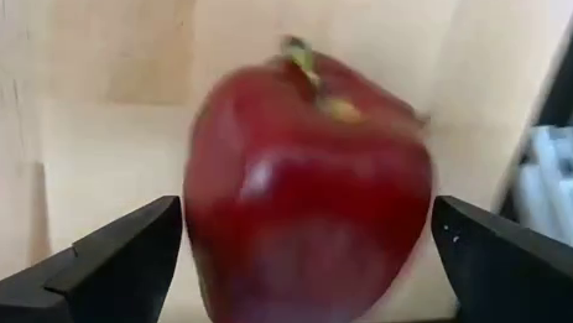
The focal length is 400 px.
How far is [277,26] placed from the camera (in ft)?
0.43

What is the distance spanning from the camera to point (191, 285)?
0.559ft

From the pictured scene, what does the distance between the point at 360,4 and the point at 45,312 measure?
0.409 ft

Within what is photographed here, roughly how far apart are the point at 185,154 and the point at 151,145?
12 mm

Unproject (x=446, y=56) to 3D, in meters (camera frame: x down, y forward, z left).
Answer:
(-0.040, 0.153, -0.061)

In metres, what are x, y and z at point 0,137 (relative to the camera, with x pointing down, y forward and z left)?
(-0.007, 0.124, 0.091)

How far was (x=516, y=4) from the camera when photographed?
15.1 cm

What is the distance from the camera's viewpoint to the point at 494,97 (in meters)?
0.17

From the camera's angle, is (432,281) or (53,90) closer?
(53,90)

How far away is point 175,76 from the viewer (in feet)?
0.42

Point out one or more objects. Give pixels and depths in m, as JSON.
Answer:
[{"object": "dark red apple", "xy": [303, 199], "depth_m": 0.087}]

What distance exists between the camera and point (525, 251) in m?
0.07

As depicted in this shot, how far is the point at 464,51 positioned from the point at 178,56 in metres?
0.11

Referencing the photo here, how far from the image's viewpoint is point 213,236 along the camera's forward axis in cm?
9.5

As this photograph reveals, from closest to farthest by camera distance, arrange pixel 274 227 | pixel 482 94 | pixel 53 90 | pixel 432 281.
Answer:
pixel 274 227 → pixel 53 90 → pixel 482 94 → pixel 432 281

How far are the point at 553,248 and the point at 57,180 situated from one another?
142mm

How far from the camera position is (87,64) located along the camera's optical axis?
0.12 m

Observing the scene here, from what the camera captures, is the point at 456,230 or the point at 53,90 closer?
the point at 456,230
